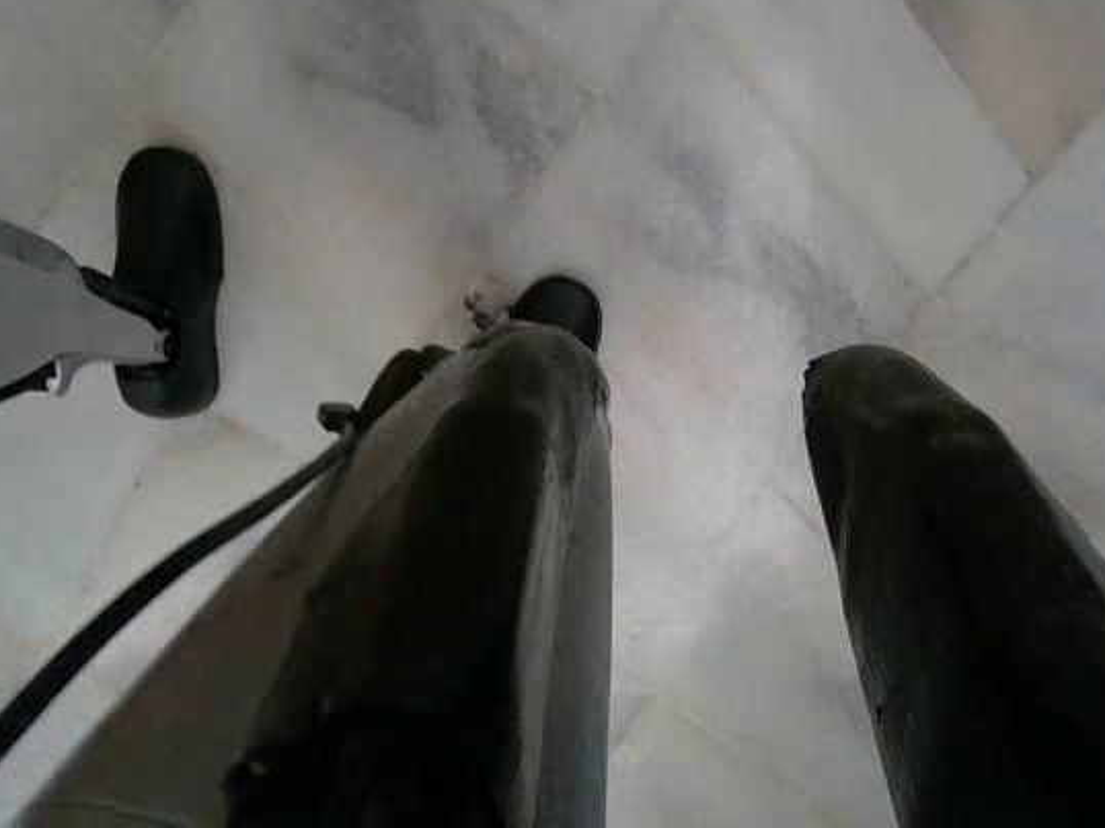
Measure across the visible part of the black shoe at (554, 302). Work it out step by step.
Real span ≈ 6.1 cm
Opposite edges: (527, 291), (601, 322)
Span in pixels = √((601 - 527)² + (322 - 291)²) = 80 px
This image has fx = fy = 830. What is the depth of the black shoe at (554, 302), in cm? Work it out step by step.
Distance from the camera = focal length · real span / span in pixels = 830 · 6.1 / 80 = 63.3 cm
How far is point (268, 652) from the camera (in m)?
0.104
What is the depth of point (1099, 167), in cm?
64.3
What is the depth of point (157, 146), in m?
0.617
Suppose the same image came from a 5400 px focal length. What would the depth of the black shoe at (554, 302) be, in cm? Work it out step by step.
Distance from the camera = focal length · real span / span in pixels = 5400 · 6.1 / 80 = 411.8 cm
